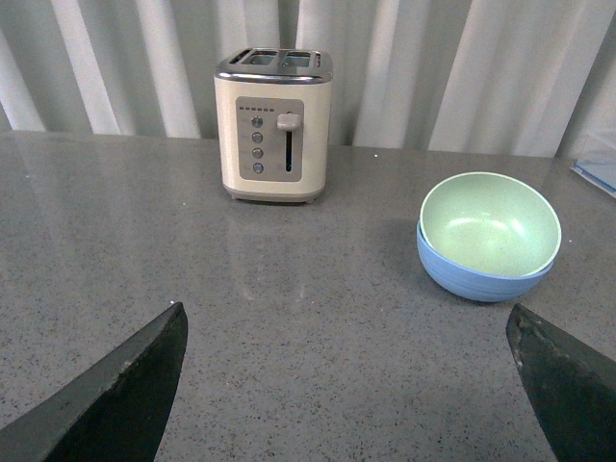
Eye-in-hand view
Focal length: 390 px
### The point at (397, 362) and the point at (54, 146): which is further from the camera?
The point at (54, 146)

### What is the depth value of the point at (250, 342)?
About 34.0 centimeters

### Please estimate how far the point at (397, 362) lies from the point at (398, 148).
About 55.9 centimeters

### Any idea how far the point at (250, 342) is from the point at (224, 241)?
About 16.8 centimeters

### Taking 50 centimeters as the threshold, is the point at (90, 59) beyond it from the camera?
Yep

